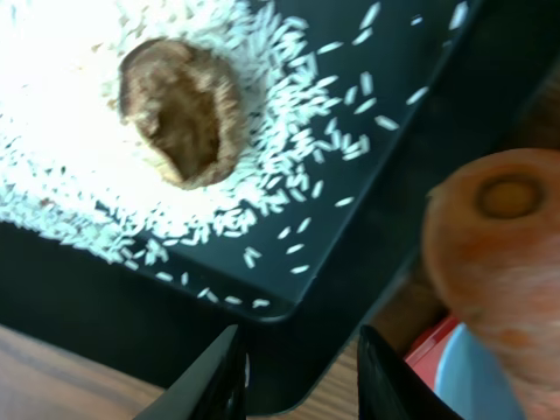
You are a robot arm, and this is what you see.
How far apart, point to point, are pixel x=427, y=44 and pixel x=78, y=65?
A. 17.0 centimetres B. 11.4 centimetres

B

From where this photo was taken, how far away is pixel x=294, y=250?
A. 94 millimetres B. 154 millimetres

B

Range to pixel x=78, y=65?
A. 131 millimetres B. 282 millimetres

A

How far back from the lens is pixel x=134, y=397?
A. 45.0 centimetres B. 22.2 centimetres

B

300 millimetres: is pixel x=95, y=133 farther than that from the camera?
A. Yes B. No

B

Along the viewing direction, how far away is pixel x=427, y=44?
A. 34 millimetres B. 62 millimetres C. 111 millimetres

C

